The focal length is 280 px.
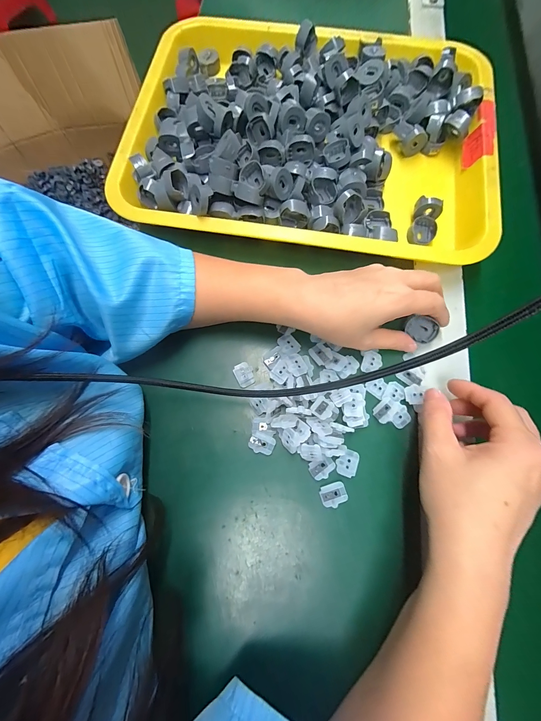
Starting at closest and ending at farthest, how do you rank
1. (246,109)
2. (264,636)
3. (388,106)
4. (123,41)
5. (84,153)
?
(264,636) < (246,109) < (388,106) < (123,41) < (84,153)

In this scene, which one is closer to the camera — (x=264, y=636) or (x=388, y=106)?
(x=264, y=636)

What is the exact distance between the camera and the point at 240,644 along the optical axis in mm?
214

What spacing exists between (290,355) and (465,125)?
313 mm

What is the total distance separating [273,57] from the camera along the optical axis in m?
0.34

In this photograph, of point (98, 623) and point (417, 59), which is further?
point (417, 59)

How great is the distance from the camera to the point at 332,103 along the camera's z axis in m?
0.31

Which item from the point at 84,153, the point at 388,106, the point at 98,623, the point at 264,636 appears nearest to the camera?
the point at 98,623

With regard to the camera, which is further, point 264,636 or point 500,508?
point 264,636

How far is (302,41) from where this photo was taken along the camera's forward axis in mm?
320

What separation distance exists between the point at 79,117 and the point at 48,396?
44.30 inches

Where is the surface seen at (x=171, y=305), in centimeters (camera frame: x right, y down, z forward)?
(-8.0, -4.4, 22.4)

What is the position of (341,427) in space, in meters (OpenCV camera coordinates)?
(0.059, 0.056, 0.236)

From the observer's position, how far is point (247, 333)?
0.27 m

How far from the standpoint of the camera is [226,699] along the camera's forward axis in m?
0.18

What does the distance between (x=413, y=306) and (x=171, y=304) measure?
0.19 metres

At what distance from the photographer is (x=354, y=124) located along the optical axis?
278 millimetres

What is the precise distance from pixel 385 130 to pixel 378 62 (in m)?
0.06

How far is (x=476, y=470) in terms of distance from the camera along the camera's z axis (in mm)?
173

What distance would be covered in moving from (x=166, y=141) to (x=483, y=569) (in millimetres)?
433

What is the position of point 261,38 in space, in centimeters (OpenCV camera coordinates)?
(-1.1, -39.3, 34.0)

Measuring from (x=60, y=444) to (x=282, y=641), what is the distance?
0.22 metres

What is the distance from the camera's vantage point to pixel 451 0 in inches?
17.24
